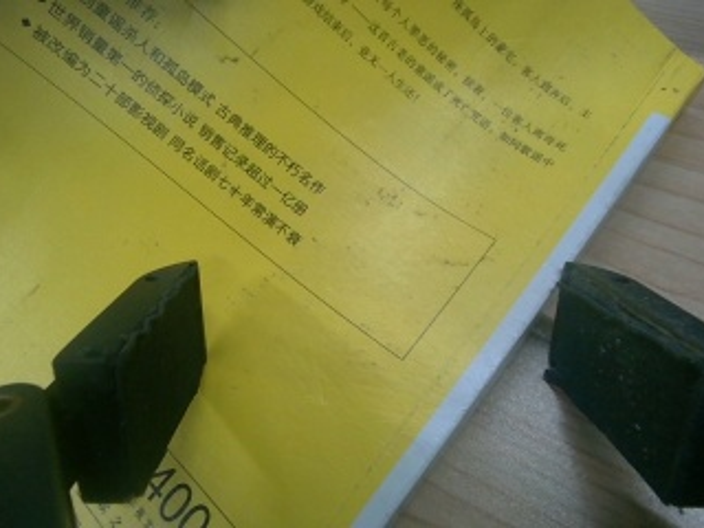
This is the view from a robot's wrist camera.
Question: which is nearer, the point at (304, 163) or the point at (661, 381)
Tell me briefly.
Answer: The point at (661, 381) is nearer the lens.

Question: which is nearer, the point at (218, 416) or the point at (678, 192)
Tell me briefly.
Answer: The point at (218, 416) is nearer the lens.

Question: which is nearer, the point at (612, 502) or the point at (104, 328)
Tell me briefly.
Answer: The point at (104, 328) is nearer the lens.

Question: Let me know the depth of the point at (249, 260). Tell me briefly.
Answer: It's about 99 mm away.

